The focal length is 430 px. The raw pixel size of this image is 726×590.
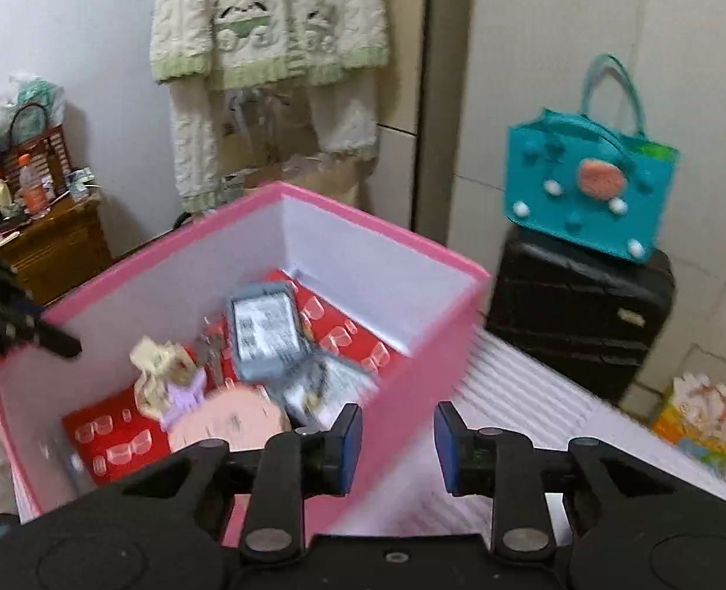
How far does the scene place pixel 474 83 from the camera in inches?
33.58

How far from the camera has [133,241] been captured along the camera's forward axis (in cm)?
143.3

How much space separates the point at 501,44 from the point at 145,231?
1313mm

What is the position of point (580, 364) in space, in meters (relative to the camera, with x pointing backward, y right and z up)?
(-0.786, 0.435, -0.136)

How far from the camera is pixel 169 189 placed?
1452 mm

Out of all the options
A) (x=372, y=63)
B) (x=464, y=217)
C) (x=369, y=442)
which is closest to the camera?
(x=369, y=442)

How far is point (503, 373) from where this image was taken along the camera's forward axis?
0.348 metres

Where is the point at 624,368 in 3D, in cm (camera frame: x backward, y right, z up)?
(-73.5, 51.2, -14.1)

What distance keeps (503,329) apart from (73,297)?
30.60 inches

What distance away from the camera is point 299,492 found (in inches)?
2.74

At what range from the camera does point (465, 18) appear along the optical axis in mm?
879

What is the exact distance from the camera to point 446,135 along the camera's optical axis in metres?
1.105

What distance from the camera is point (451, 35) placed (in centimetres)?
91.5

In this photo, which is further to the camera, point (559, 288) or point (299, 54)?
point (299, 54)

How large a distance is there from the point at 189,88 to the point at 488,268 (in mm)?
837

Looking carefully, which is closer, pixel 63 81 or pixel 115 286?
pixel 115 286

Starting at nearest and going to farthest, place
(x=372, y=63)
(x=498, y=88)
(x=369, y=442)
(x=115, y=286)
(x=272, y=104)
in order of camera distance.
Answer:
(x=369, y=442) → (x=115, y=286) → (x=498, y=88) → (x=372, y=63) → (x=272, y=104)

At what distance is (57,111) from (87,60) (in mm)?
191

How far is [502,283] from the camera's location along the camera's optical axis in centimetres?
80.5

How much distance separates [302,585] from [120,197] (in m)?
1.569

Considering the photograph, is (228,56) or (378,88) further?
(378,88)

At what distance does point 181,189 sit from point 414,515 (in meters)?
0.934

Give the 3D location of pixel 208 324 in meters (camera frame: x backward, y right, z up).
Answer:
(-0.368, -0.137, -0.025)
